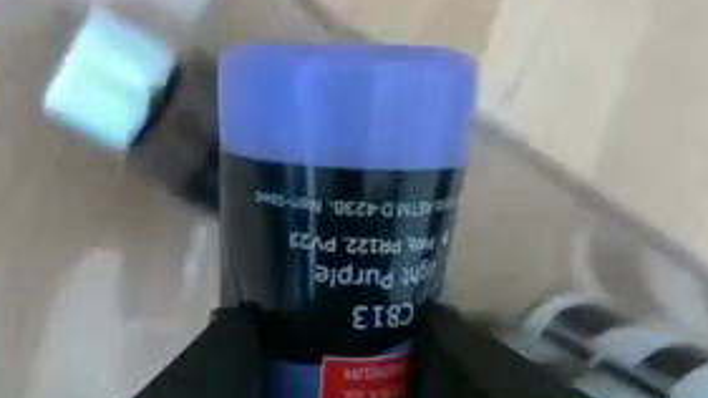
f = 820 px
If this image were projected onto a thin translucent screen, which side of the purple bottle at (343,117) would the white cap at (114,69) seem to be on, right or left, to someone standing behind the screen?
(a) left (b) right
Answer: b
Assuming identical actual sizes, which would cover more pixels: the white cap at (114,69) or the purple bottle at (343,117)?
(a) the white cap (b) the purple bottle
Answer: b
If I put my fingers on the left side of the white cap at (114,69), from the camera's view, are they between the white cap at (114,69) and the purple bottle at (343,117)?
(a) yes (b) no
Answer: b
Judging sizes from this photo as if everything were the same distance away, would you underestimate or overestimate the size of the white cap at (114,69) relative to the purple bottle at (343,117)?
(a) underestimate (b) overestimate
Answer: a
